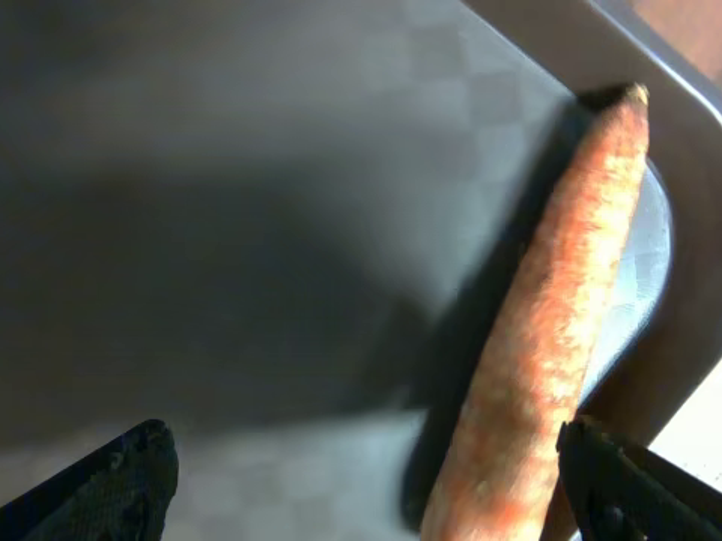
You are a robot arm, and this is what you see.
Query: gripper goes 2.2 cm forward, fingertips past the large dark brown serving tray located at (215, 188)?
Result: No.
Query: If the large dark brown serving tray located at (215, 188) moves to the left, does it get farther from the gripper?
Result: Yes.
Query: To back the gripper away from the carrot along the image's horizontal axis, should it move left or right?
Result: Left.
Query: In image coordinates, must the large dark brown serving tray located at (215, 188) move up or down to reach the carrot?
Result: Down.
